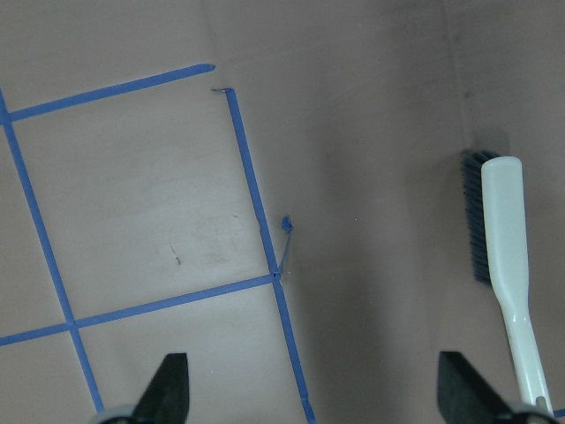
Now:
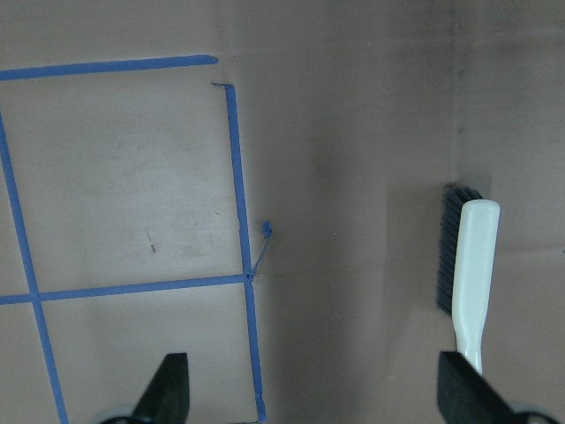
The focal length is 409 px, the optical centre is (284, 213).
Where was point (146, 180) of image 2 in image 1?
[163, 194]
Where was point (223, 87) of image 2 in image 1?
[224, 91]
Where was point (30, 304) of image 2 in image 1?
[68, 333]
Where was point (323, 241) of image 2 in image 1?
[345, 229]
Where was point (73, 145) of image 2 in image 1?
[90, 170]
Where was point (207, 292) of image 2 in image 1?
[238, 298]
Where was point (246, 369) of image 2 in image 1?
[288, 373]
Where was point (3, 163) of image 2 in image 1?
[28, 198]
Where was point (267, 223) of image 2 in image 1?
[287, 218]
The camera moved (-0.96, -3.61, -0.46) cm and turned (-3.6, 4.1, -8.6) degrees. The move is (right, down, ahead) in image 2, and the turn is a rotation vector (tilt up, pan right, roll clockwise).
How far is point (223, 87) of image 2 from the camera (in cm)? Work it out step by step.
Match in image 1: (224, 91)
Lens distortion: small
Without the rotation = (224, 91) rotated by (3.6, -4.1, 8.6) degrees = (214, 51)
Parallax in y = 51 - 87 = -36 px
Pixels from centre = 51 - 213 = -162 px
Depth = (focal length × move down - pixels from centre × move ahead) / parallax = (409 × (-3.61) - (-162) × (-0.46)) / (-36) = (-1476.49 - 74.52) / (-36) = -1551.01 / (-36) = 43.1 cm
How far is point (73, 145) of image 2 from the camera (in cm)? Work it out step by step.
Match in image 1: (90, 170)
Lens distortion: small
Without the rotation = (90, 170) rotated by (3.6, -4.1, 8.6) degrees = (62, 109)
Parallax in y = 109 - 145 = -36 px
Pixels from centre = 109 - 213 = -104 px
Depth = (focal length × move down - pixels from centre × move ahead) / parallax = (409 × (-3.61) - (-104) × (-0.46)) / (-36) = (-1476.49 - 47.84) / (-36) = -1524.33 / (-36) = 42.3 cm
